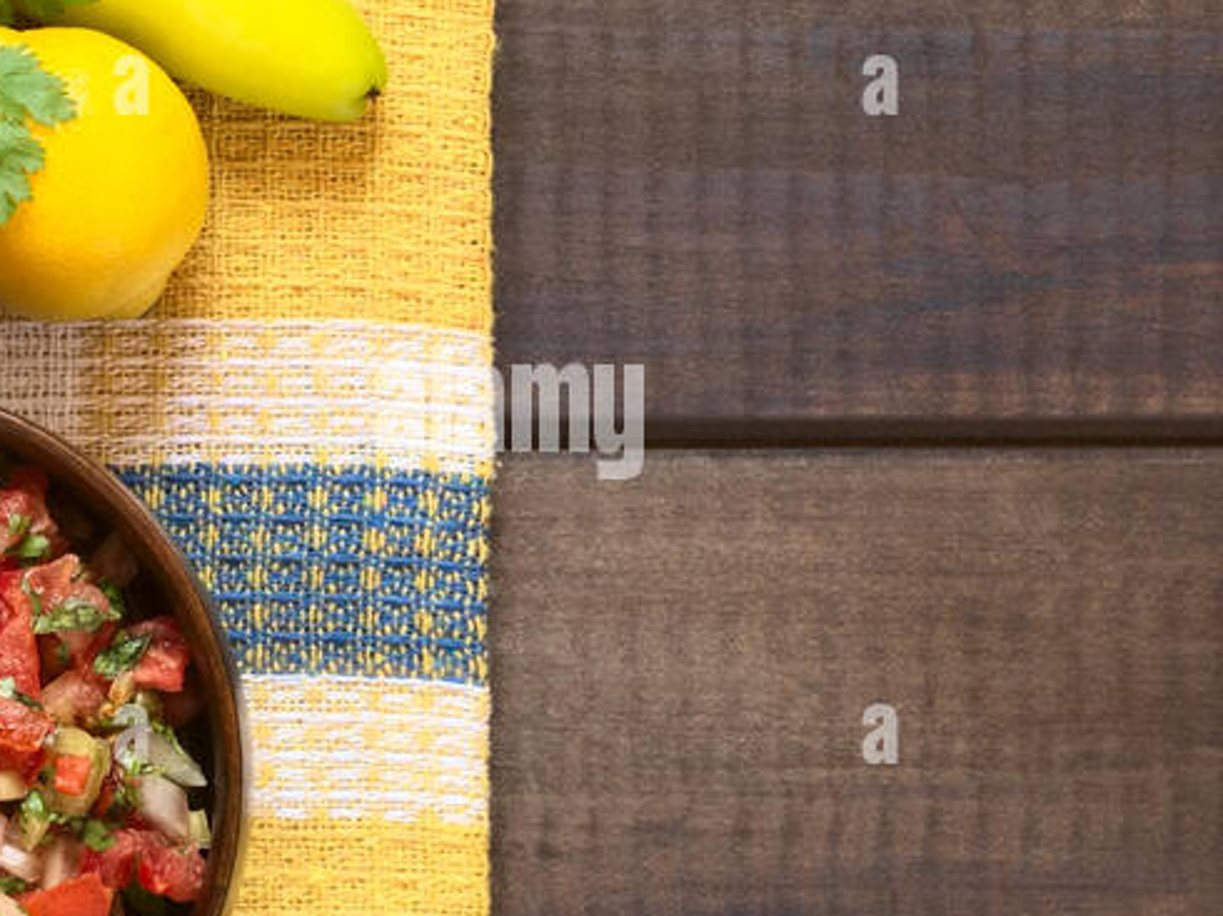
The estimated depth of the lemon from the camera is 50.9 centimeters.
